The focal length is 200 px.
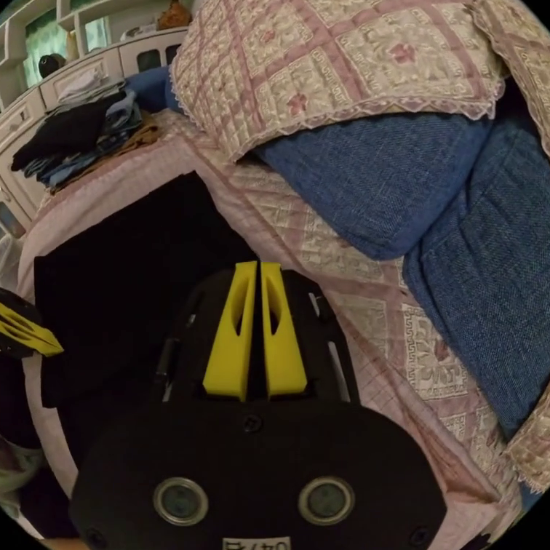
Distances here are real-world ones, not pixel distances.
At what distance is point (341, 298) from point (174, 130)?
0.741 m

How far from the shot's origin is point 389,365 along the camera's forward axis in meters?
0.237

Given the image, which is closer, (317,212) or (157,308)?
(157,308)

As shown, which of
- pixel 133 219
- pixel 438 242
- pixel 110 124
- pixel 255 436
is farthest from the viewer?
pixel 110 124

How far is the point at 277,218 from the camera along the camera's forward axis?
35.7cm

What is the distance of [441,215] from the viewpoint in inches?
9.21

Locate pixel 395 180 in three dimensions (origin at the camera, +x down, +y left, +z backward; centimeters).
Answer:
(-12.1, -16.0, -22.5)

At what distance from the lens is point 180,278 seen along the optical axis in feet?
0.858

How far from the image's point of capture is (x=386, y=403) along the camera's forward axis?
21.0 cm

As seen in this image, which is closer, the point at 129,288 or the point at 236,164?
the point at 129,288

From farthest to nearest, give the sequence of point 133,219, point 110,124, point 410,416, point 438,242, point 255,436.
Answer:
point 110,124, point 133,219, point 438,242, point 410,416, point 255,436

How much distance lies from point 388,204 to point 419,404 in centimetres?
28.0

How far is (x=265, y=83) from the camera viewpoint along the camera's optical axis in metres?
0.256

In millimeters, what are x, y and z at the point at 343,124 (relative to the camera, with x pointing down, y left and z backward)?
(-200, -95, -220)

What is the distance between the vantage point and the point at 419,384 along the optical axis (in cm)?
22.7

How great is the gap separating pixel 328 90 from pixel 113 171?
1.889ft

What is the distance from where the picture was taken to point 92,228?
300 millimetres

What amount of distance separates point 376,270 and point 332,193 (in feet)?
0.473

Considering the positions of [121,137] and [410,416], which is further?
[121,137]

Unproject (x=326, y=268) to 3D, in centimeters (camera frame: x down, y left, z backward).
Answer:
(-0.9, -8.0, -31.3)

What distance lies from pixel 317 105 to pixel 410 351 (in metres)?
0.375

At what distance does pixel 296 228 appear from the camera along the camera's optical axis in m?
0.350

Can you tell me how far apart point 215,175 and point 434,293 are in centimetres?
46.9
